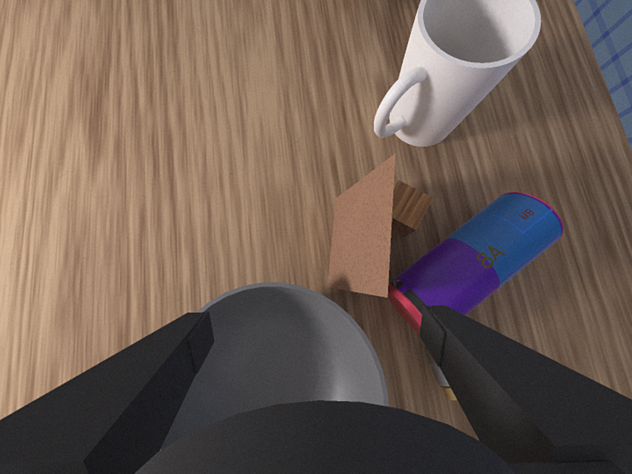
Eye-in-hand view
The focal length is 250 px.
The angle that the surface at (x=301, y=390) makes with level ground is 0 degrees.
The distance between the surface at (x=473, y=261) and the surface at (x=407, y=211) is 0.061m.
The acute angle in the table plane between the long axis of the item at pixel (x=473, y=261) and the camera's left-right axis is 37 degrees.
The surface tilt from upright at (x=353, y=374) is 41 degrees.
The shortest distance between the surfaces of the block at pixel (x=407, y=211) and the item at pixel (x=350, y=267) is 0.005m.
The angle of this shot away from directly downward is 11 degrees.
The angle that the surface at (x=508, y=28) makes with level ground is 88 degrees.
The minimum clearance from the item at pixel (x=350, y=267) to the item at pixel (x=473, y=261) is 0.015m.
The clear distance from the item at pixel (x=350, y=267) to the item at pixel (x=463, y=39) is 0.046m.
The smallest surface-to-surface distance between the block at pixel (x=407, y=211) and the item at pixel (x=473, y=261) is 0.021m.
